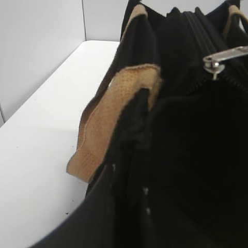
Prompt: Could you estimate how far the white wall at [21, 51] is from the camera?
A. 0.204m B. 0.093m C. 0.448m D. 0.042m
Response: C

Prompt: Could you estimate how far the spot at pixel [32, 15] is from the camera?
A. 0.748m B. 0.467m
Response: B

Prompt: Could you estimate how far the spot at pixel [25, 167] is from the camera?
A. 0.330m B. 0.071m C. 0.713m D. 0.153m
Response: A

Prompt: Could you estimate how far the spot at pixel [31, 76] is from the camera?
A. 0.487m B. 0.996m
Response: A

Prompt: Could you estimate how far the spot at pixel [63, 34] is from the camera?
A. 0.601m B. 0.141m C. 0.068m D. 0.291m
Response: A

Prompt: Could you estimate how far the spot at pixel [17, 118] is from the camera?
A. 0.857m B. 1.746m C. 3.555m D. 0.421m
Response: D

